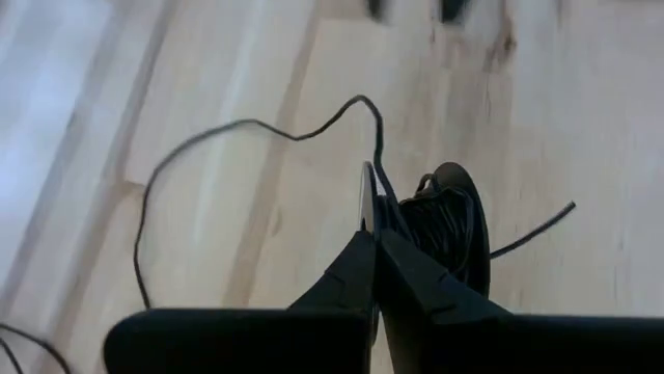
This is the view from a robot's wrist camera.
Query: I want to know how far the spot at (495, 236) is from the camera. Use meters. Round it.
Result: 0.18
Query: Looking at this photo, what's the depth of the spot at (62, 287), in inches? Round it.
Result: 9
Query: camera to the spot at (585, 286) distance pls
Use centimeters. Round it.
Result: 17
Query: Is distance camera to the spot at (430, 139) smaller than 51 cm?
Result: Yes.
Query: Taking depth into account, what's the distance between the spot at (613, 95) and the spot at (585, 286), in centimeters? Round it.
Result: 11
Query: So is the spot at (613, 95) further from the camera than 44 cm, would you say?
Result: No.
